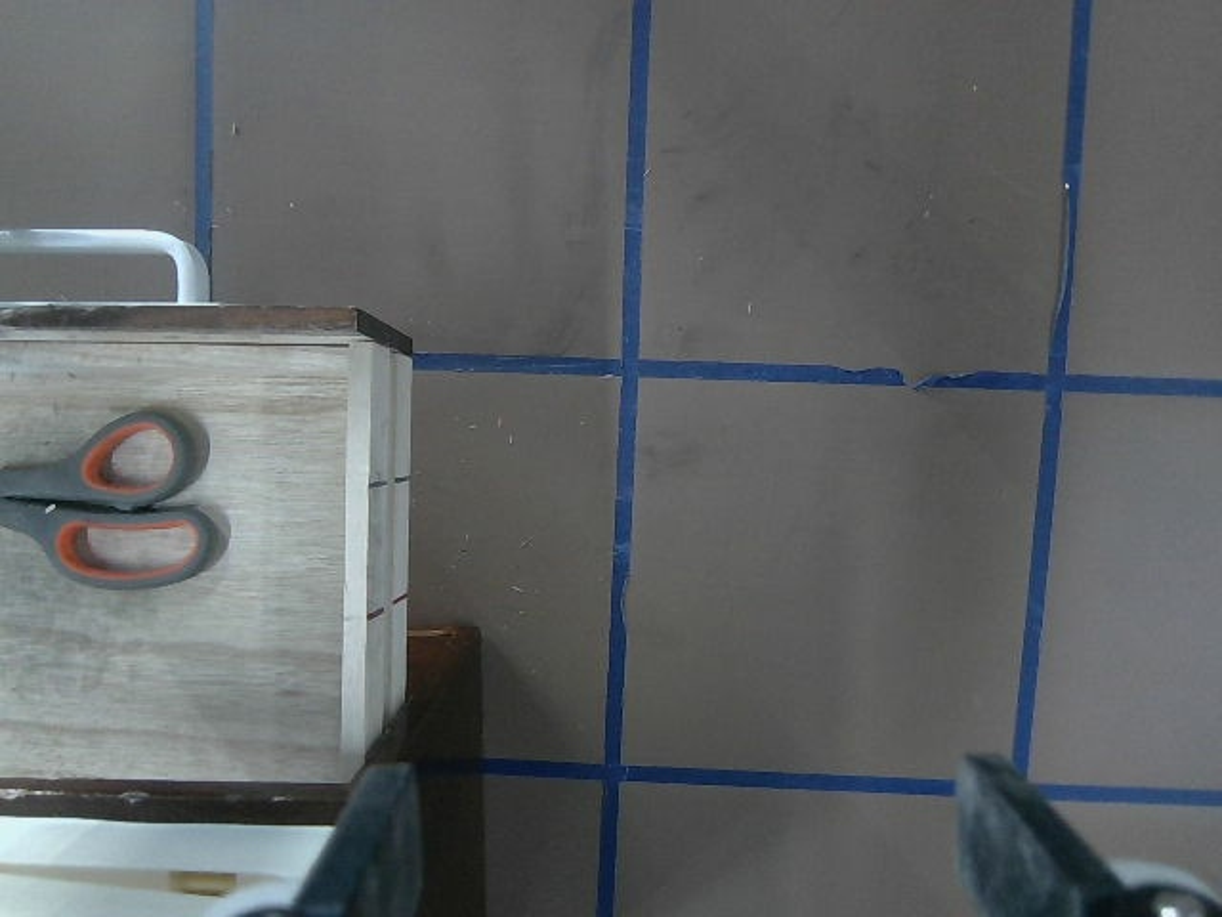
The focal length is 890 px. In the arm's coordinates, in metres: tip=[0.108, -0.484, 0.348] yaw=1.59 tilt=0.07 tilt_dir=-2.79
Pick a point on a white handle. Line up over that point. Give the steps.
White handle: at (14, 239)
Going straight down, the gripper lands at: (656, 540)
Gap right in the picture ≈ -0.269 m
Gap up in the picture ≈ 0.149 m
Picture right, in the arm's axes = (cos(yaw), sin(yaw)) = (cos(1.59), sin(1.59)) = (-0.019, 1.000)
Picture up, in the arm's axes = (-sin(yaw), cos(yaw)) = (-1.000, -0.019)
Move = gap right * picture right + gap up * picture up = -0.269 * (-0.019, 1.000) + 0.149 * (-1.000, -0.019) = (-0.144, -0.272) m
Goal = tip + move = (0.108, -0.484) + (-0.144, -0.272) = (-0.036, -0.756) m
Distance to move = sqrt((-0.144)^2 + (-0.272)^2) = 0.308 m
Lined up already (within 0.02 m)? 0.308 >= 0.02, so no
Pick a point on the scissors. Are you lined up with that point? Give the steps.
Scissors: at (73, 497)
Going straight down, the gripper lands at: (656, 540)
Gap right in the picture ≈ -0.255 m
Gap up in the picture ≈ 0.040 m
Picture right, in the arm's axes = (cos(yaw), sin(yaw)) = (cos(1.59), sin(1.59)) = (-0.019, 1.000)
Picture up, in the arm's axes = (-sin(yaw), cos(yaw)) = (-1.000, -0.019)
Move = gap right * picture right + gap up * picture up = -0.255 * (-0.019, 1.000) + 0.040 * (-1.000, -0.019) = (-0.035, -0.256) m
Goal = tip + move = (0.108, -0.484) + (-0.035, -0.256) = (0.073, -0.740) m
Distance to move = sqrt((-0.035)^2 + (-0.256)^2) = 0.258 m
Lined up (within 0.02 m)? 0.258 >= 0.02, so no
